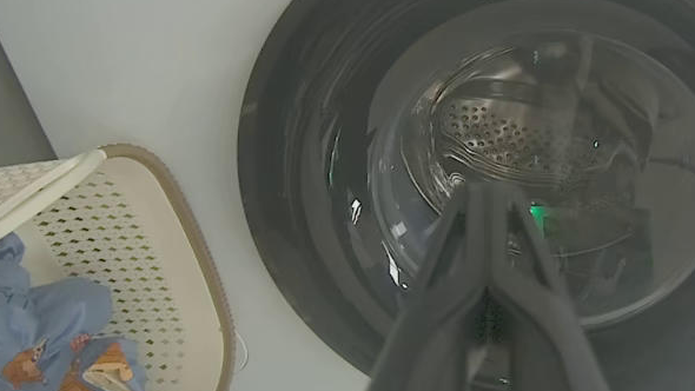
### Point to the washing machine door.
(315,191)

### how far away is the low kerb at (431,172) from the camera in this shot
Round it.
No low kerb in this image.

